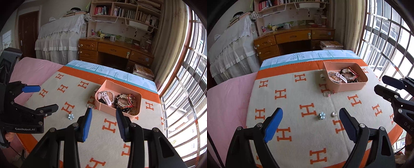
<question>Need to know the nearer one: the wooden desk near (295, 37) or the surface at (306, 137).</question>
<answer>The surface at (306, 137)</answer>
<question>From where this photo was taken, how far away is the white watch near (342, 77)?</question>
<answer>257 mm</answer>
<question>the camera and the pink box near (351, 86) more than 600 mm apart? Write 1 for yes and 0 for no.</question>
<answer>0</answer>
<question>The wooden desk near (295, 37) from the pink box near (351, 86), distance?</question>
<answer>995 mm</answer>
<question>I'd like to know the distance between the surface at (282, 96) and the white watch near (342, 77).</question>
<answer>223 mm</answer>
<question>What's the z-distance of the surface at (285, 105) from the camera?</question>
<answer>256 mm</answer>
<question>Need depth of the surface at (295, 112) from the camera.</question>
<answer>239 mm</answer>
